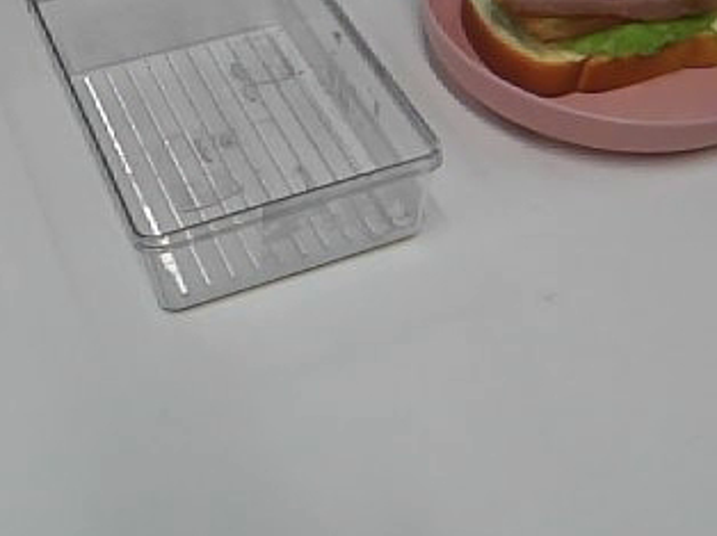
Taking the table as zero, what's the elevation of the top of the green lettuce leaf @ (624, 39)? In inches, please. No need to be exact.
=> Approximately 1 in
